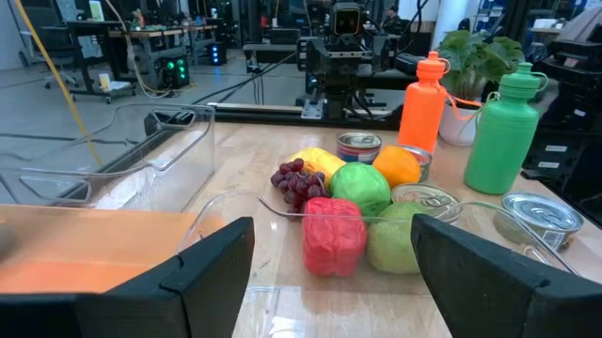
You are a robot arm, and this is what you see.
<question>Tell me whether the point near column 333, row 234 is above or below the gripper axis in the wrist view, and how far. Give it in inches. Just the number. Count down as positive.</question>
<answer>4.1</answer>
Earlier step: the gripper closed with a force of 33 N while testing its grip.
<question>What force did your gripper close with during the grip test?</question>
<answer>It closed with a force of 33 N.</answer>
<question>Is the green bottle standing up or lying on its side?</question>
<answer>Standing upright</answer>
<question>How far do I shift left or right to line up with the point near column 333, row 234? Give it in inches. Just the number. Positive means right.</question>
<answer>0.7</answer>
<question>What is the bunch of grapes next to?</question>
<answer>The grapes are next to a round green item, with a yellow item just behind them.</answer>
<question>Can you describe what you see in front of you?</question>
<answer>A wooden table holds a cluster of produce-like items, including a bunch of dark grapes and some red, green, yellow and orange pieces, along with several cans and two bottles. A clear plastic bin sits to the left, and my two dark gripper fingers show at the bottom. Behind the table is a workspace with robotic equipment, desks and a potted plant.</answer>
